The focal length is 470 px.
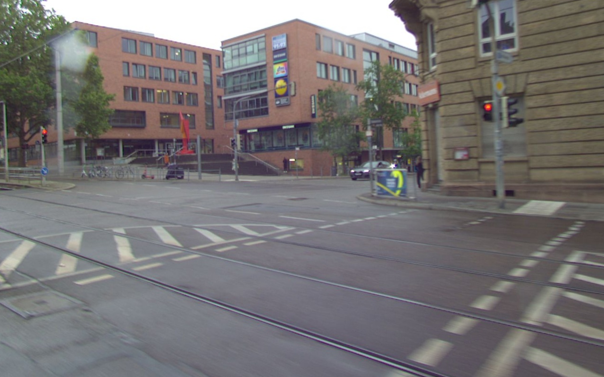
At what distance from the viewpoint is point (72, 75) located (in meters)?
44.2

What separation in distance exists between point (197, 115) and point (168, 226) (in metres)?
62.6

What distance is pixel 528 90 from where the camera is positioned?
51.7 ft

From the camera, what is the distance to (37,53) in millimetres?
39796

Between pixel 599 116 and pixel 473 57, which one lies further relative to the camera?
pixel 473 57

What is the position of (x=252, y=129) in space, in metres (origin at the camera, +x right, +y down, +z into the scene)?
(-6.12, -6.94, 56.21)

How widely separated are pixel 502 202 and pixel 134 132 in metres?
56.4

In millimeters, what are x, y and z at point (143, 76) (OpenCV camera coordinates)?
(-22576, -15460, 63934)

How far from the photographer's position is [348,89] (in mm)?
60622

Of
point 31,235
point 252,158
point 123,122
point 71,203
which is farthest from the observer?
point 123,122

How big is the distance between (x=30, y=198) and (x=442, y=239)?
66.2 feet

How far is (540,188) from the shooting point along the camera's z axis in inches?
623

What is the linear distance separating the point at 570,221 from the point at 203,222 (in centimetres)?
916

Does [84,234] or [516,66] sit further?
[516,66]

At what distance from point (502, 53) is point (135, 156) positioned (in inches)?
2472

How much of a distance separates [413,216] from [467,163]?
494 cm

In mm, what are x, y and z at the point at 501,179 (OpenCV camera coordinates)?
(5668, -284, 14218)

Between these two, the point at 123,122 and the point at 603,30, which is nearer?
the point at 603,30

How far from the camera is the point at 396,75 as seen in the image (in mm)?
55196

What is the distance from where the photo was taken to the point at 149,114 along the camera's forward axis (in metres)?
64.2

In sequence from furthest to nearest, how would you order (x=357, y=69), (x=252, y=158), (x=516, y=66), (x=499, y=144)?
(x=357, y=69) > (x=252, y=158) > (x=516, y=66) > (x=499, y=144)

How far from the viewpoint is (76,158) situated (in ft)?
201

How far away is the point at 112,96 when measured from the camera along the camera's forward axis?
59.4 metres
